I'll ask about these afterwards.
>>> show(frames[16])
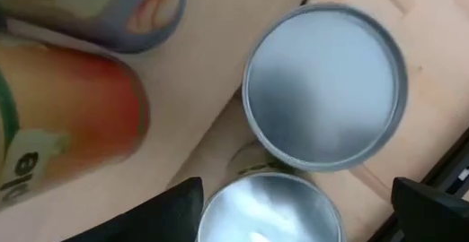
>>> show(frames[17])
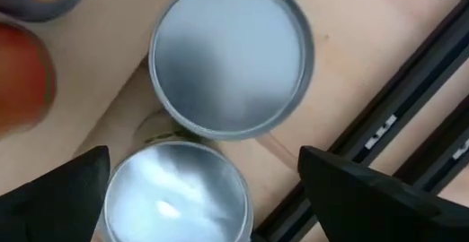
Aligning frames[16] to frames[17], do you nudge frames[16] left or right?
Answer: left
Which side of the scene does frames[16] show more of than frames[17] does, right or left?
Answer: left
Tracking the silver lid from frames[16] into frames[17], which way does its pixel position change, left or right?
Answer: left
